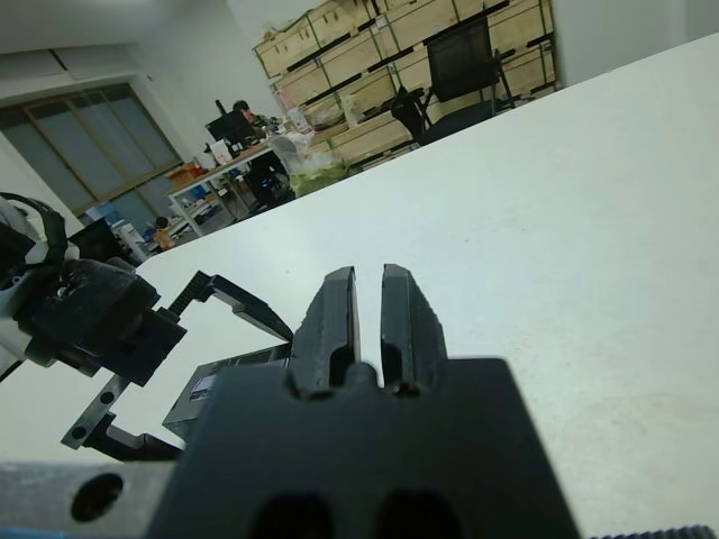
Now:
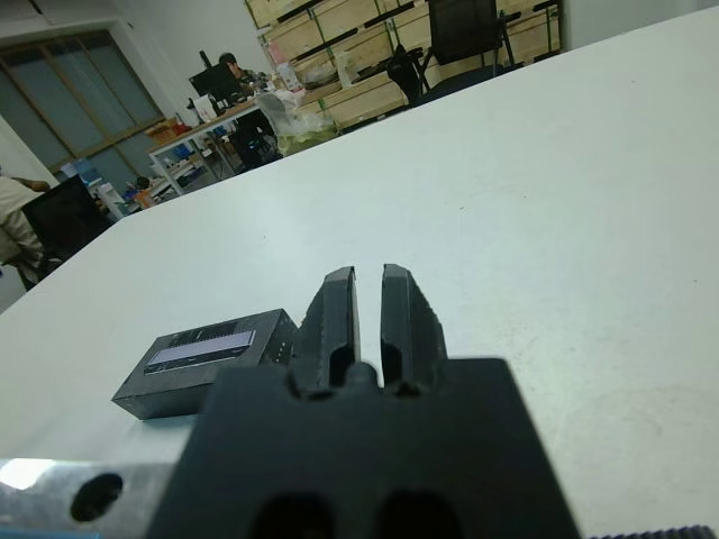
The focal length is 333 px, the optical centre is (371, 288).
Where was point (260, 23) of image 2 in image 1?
[271, 73]
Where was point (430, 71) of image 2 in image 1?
[432, 108]
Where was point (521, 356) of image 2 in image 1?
[525, 372]
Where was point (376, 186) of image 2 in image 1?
[388, 223]
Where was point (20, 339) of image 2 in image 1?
[58, 375]
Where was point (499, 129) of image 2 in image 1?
[497, 167]
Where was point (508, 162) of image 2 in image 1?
[507, 197]
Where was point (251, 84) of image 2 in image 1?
[263, 128]
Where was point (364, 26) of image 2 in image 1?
[367, 71]
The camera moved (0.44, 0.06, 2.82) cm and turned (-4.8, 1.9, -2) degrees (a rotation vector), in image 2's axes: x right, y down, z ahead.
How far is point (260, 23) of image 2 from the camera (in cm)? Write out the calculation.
In image 1: (271, 73)
Lens distortion: small
With the camera's turn undone = (271, 73) rotated by (4.8, -1.9, 2) degrees = (261, 25)
Disparity in y = 25 - 23 = 2 px, too small to triangulate
Depth by eye ≈ 244.2 cm
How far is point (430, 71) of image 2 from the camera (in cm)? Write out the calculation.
In image 1: (432, 108)
Lens distortion: small
With the camera's turn undone = (432, 108) rotated by (4.8, -1.9, 2) degrees = (430, 74)
Disparity in y = 74 - 71 = 3 px, too small to triangulate
Depth by eye ≈ 224.9 cm
